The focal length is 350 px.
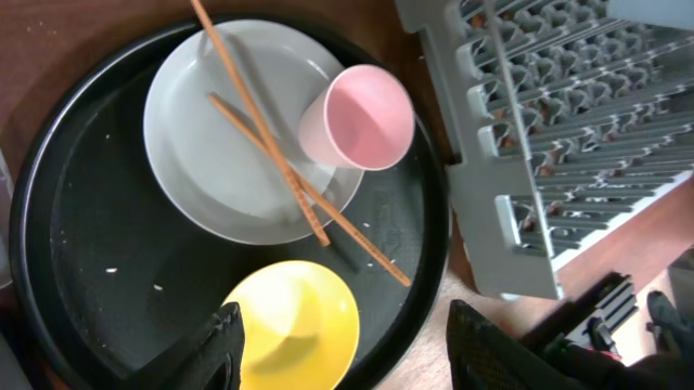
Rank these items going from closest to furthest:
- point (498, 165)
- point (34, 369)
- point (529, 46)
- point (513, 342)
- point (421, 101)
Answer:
point (513, 342) → point (34, 369) → point (498, 165) → point (421, 101) → point (529, 46)

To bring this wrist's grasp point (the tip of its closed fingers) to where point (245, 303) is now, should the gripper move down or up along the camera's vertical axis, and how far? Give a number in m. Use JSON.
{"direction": "down", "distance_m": 0.057}

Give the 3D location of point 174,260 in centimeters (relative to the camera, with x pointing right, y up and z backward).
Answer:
(-13.9, -5.2, -28.1)

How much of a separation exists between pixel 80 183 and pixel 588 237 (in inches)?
21.56

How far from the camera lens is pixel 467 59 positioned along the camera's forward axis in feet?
1.091

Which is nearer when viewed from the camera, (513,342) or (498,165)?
(513,342)

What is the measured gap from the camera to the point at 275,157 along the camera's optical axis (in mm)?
290

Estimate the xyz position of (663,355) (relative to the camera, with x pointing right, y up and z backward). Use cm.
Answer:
(34.0, -17.3, -37.6)

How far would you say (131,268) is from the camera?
0.880 ft

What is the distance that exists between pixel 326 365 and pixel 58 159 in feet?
0.858

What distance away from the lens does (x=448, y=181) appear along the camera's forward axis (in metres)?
0.393

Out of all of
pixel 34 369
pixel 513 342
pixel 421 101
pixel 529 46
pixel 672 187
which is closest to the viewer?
pixel 513 342

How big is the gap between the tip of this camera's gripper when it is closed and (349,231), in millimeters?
218

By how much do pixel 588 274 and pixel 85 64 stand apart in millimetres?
637

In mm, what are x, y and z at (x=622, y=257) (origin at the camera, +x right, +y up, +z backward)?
(432, -96, -545)

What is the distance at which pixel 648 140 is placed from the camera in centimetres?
47.6

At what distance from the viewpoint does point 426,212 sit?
0.384m

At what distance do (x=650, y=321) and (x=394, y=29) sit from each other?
256.8 cm

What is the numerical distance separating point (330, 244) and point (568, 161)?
36.1 cm

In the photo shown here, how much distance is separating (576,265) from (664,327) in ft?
7.408

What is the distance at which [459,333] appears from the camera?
3.35 inches

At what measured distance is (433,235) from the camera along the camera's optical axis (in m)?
0.380

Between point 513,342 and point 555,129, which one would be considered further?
point 555,129

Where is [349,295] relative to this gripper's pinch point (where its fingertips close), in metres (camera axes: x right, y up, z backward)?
(0.003, -0.050, -0.203)

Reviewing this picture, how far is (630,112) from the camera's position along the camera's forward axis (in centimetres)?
48.9

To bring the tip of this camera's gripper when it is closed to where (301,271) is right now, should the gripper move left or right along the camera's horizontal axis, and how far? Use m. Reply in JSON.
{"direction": "left", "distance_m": 0.038}

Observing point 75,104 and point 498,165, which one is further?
point 498,165
